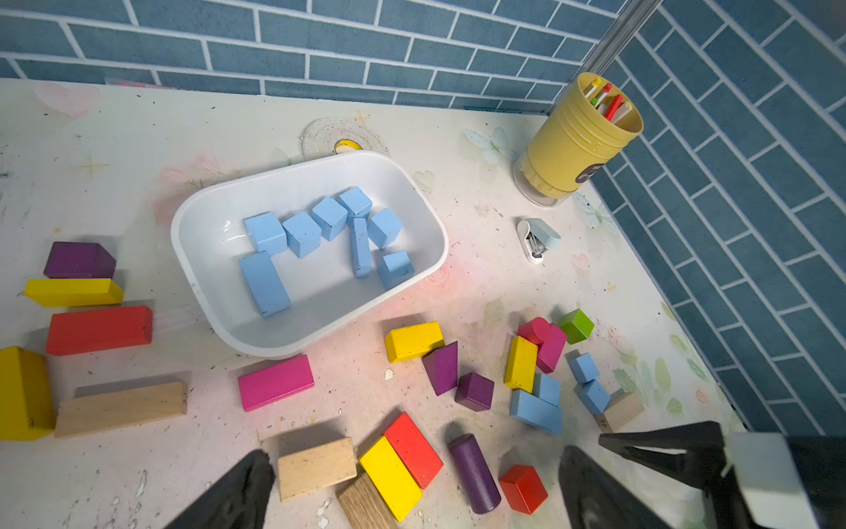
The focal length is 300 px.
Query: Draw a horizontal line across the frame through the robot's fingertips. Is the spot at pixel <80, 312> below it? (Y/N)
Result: N
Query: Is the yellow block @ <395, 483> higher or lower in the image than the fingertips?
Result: lower
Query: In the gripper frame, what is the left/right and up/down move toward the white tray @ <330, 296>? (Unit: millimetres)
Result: 92 mm to the left, 72 mm down
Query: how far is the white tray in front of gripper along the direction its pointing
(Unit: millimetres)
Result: 224 mm
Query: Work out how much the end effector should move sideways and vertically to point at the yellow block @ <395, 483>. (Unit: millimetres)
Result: 16 mm to the left, 180 mm down
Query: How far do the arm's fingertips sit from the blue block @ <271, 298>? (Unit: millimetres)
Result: 245 mm
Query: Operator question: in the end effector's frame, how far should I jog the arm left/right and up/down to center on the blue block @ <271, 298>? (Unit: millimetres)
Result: 140 mm to the left, 57 mm down
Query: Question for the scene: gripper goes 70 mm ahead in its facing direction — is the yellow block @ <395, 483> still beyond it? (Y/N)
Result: Y
